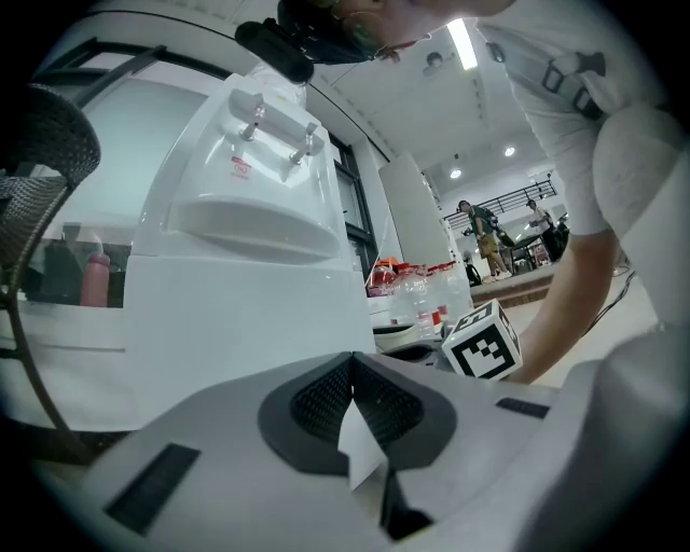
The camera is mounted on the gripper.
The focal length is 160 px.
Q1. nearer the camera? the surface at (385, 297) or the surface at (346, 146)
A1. The surface at (385, 297).

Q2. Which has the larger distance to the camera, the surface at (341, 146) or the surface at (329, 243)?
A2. The surface at (341, 146).

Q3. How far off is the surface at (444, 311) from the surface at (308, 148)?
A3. 100.9 centimetres.

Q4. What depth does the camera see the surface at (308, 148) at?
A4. 26.3 centimetres.

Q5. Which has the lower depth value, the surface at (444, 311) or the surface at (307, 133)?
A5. The surface at (307, 133).

